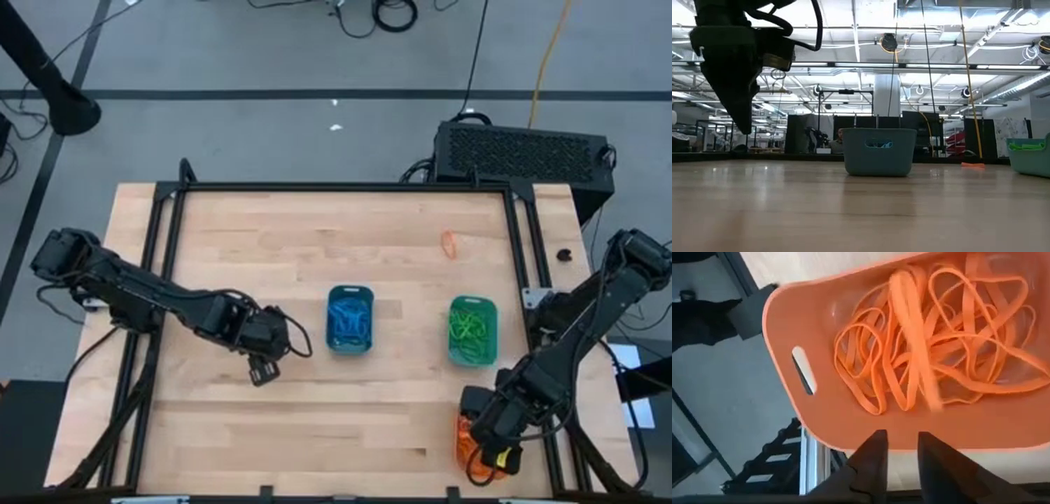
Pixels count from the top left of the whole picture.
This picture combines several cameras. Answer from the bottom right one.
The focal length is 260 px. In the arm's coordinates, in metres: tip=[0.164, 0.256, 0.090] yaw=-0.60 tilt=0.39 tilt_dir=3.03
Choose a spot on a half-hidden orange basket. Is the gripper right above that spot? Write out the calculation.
Half-hidden orange basket: at (944, 423)
Going straight down, the gripper lands at: (935, 370)
Error right in the picture ≈ 0.011 m
Error up in the picture ≈ -0.027 m
Picture right, in the arm's axes = (cos(yaw), sin(yaw)) = (cos(-0.60), sin(-0.60)) = (0.825, -0.565)
Picture up, in the arm's axes = (-sin(yaw), cos(yaw)) = (0.565, 0.825)
Move = error right × picture right + error up × picture up = 0.011 × (0.825, -0.565) + (-0.027) × (0.565, 0.825) = (-0.006, -0.028) m
Target = tip + move = (0.164, 0.256) + (-0.006, -0.028) = (0.158, 0.228) m
Distance to move = √((-0.006)² + (-0.028)²) = 0.029 m
Lined up (within 0.02 m)? 0.029 ≥ 0.02, so no
